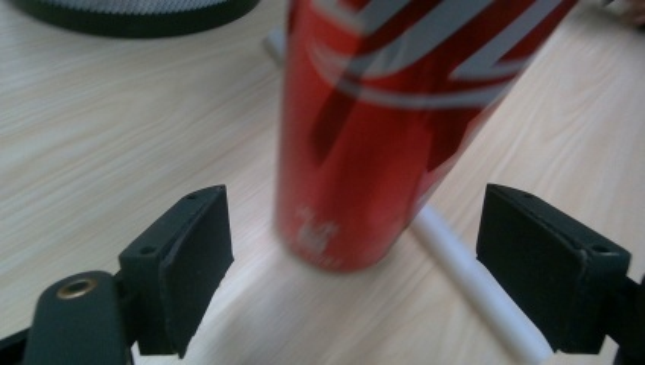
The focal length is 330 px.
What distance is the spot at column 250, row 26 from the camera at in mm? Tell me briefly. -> Somewhere near 238mm.
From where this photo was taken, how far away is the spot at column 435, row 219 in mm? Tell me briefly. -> Approximately 163mm.
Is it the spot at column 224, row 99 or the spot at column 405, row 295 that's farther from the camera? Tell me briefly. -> Probably the spot at column 224, row 99.
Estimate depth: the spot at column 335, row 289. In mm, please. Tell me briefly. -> Maybe 135mm.
